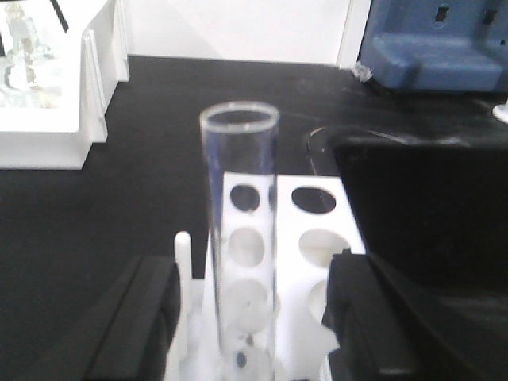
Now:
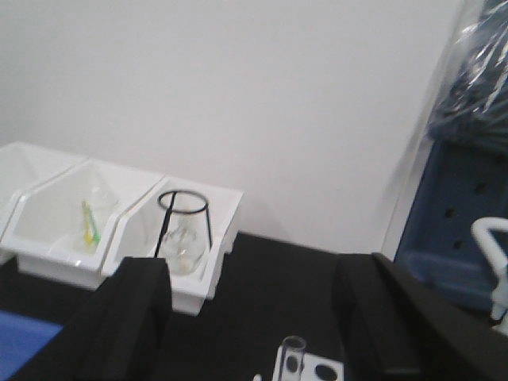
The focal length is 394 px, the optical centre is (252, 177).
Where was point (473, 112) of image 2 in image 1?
out of view
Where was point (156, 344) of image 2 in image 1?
on the gripper
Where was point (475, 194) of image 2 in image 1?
out of view
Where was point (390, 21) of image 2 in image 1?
out of view
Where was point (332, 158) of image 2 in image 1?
out of view
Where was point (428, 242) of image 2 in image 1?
[404, 17]
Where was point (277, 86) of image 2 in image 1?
out of view
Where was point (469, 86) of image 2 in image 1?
out of view
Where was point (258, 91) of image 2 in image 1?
out of view
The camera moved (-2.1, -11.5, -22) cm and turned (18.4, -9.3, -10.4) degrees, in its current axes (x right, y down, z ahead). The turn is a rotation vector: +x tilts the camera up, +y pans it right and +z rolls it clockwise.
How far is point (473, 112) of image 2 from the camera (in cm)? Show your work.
In image 1: out of view, so can't triangulate
Depth ≈ 58.6 cm
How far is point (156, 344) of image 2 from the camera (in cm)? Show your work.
In image 1: it moves with the camera, so can't triangulate
Depth ≈ 10.1 cm
